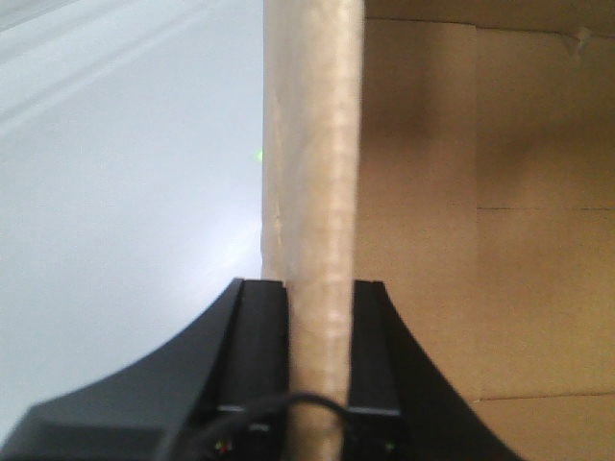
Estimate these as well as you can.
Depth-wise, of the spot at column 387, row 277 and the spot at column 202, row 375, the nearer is the spot at column 202, row 375.
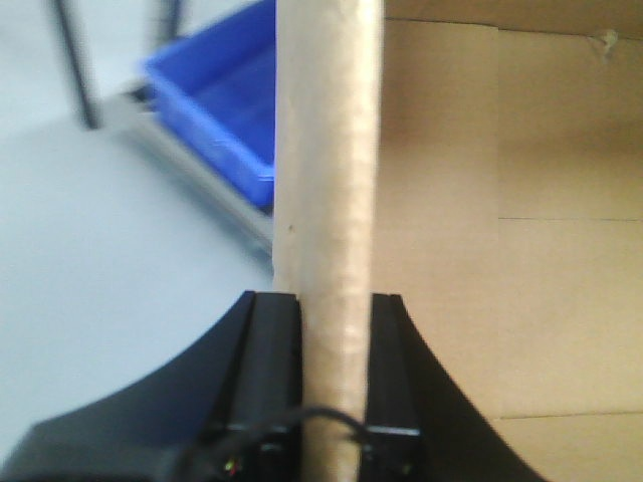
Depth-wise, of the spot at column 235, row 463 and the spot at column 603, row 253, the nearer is the spot at column 235, row 463.
